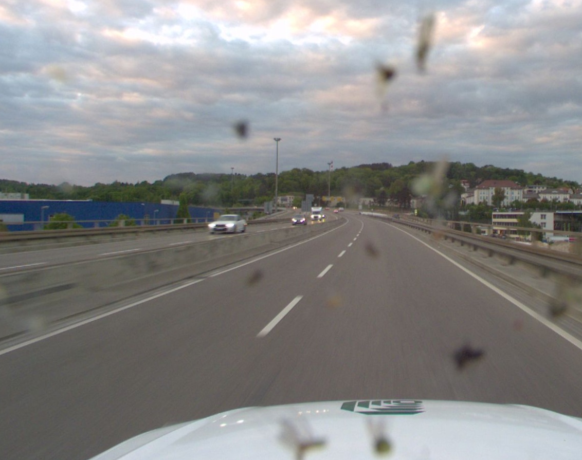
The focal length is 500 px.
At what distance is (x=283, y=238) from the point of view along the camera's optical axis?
28991 mm

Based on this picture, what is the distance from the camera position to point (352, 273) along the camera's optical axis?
512 inches

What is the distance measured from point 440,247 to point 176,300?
14.4 meters

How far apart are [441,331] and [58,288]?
21.9 feet

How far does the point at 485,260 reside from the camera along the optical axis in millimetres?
13299

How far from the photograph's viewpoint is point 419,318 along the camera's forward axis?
273 inches

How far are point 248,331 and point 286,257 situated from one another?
38.1 ft

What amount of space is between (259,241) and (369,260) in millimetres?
8259

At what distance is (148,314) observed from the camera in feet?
27.3

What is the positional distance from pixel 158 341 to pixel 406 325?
3140 mm

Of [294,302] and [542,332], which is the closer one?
[542,332]

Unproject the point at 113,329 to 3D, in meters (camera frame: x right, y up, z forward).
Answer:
(-2.34, -1.33, 7.43)

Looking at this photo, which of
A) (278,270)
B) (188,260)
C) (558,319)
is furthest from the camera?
(188,260)

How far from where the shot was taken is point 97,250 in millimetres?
22600

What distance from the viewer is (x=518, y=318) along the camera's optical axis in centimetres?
664

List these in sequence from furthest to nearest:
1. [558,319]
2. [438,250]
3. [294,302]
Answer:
[438,250] > [294,302] > [558,319]

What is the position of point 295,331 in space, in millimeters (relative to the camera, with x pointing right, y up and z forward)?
(120, -1317, 6744)

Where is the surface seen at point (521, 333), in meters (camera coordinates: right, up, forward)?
(2.92, -1.29, 5.91)

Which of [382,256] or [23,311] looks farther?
[382,256]

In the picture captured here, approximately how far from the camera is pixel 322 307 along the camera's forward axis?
323 inches

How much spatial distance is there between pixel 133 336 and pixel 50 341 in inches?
38.8

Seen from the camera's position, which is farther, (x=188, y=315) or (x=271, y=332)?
(x=188, y=315)

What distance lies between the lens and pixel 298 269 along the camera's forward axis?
14322mm
